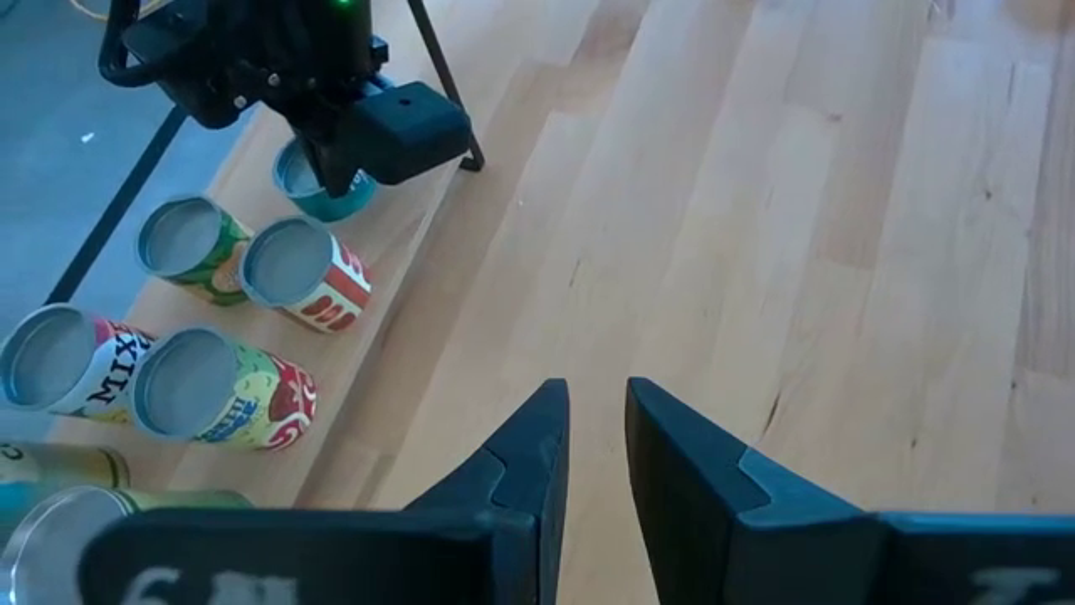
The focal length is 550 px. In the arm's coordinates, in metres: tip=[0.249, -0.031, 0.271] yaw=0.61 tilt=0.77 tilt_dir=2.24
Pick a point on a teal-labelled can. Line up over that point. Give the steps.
Teal-labelled can: at (293, 173)
Where the gripper would land: (586, 507)
Offset right in the picture ≈ -0.198 m
Offset up in the picture ≈ 0.215 m
Picture right, in the arm's axes = (cos(yaw), sin(yaw)) = (cos(0.61), sin(0.61)) = (0.820, 0.573)
Picture up, in the arm's axes = (-sin(yaw), cos(yaw)) = (-0.573, 0.820)
Move = offset right × picture right + offset up × picture up = -0.198 × (0.820, 0.573) + 0.215 × (-0.573, 0.820) = (-0.286, 0.063) m
New position = tip + move = (0.249, -0.031) + (-0.286, 0.063) = (-0.037, 0.032) m
Distance to move = √((-0.286)² + 0.063²) = 0.293 m
Already lined up (within 0.02 m)? 0.293 ≥ 0.02, so no
